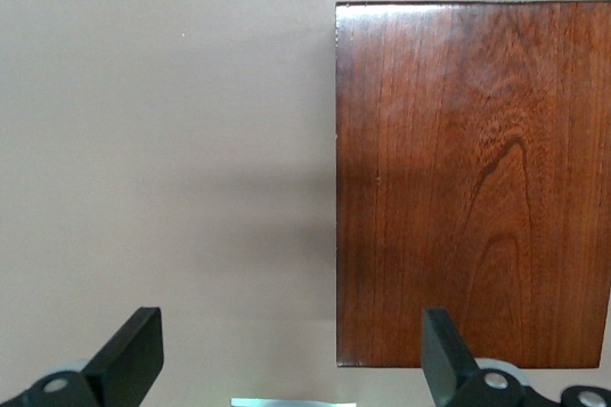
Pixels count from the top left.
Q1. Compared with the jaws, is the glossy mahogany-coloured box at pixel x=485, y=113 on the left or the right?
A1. Right, that's it.

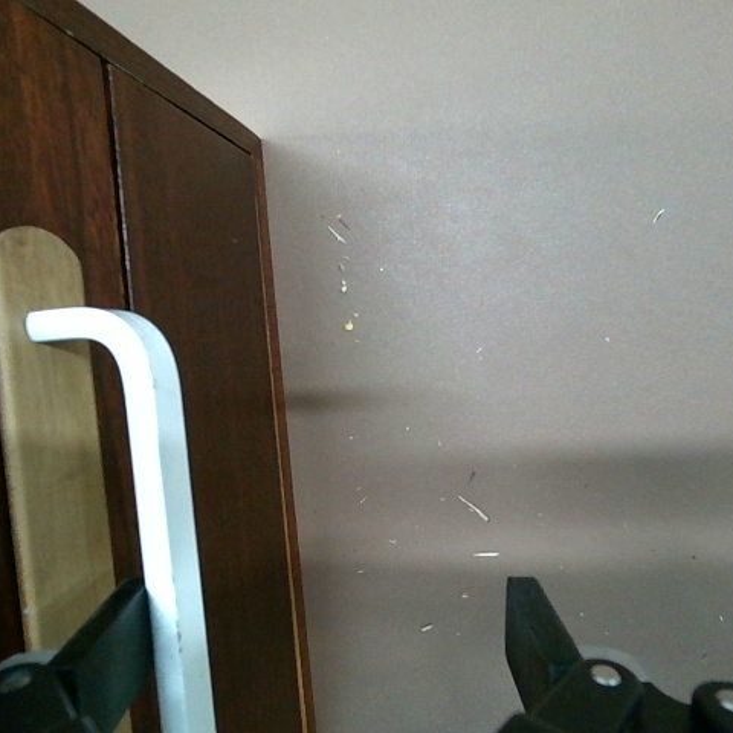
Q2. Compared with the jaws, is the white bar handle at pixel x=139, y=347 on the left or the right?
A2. Left, that's it.

